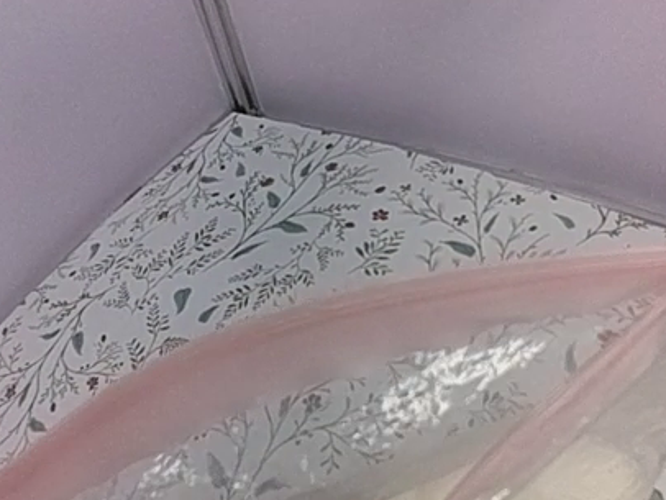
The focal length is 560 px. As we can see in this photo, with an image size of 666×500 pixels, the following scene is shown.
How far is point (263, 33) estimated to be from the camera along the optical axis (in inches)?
27.41

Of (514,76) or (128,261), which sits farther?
(128,261)

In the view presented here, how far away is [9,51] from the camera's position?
0.51 m

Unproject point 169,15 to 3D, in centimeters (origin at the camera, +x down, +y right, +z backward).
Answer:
(-30.3, -21.4, -66.3)

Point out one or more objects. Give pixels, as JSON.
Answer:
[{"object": "pink zipper", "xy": [356, 328]}]

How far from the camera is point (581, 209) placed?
495mm

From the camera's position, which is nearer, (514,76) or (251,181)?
(514,76)

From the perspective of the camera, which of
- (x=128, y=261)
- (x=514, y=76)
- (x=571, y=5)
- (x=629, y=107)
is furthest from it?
(x=128, y=261)

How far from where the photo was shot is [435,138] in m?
0.65

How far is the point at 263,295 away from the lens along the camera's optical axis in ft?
1.65

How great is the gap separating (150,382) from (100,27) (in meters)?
0.41

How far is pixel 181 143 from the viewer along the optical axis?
73.9cm

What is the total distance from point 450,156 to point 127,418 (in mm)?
457

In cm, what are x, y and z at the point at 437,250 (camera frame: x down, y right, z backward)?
(0.0, 9.3, -49.6)

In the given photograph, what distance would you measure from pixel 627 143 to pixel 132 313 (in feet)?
1.71

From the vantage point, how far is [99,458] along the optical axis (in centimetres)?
41.7

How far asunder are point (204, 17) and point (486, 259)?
50.3 centimetres

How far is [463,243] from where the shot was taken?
495 mm
